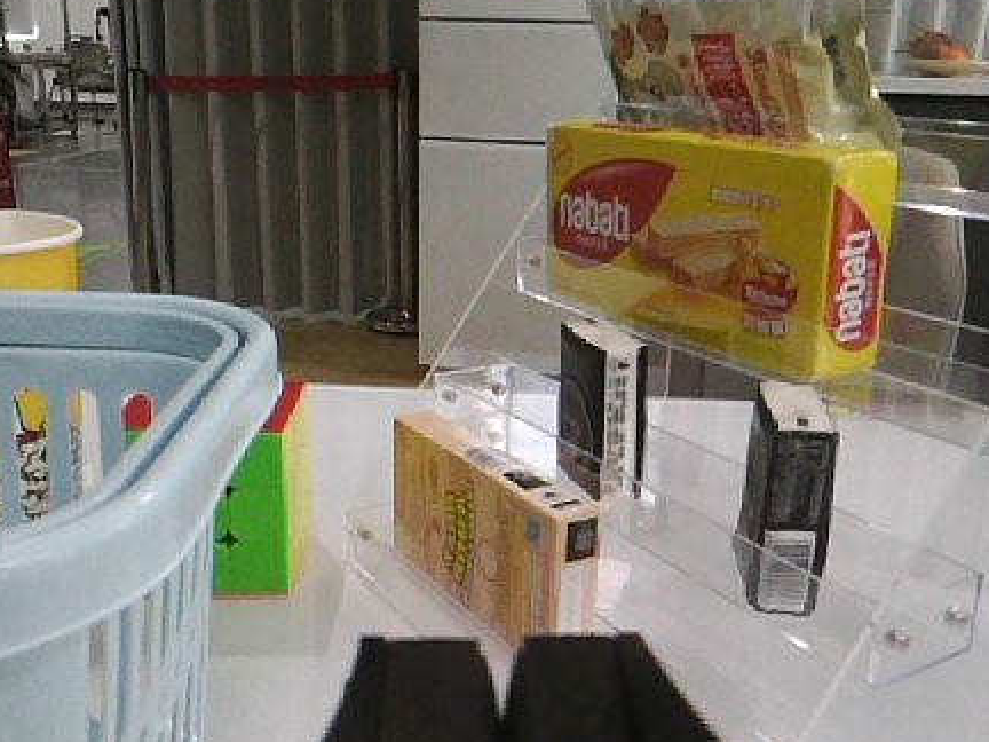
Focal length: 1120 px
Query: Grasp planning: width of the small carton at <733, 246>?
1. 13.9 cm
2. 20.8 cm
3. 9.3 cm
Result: 3. 9.3 cm
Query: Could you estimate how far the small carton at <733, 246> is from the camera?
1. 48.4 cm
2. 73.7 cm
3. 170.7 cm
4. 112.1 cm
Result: 1. 48.4 cm
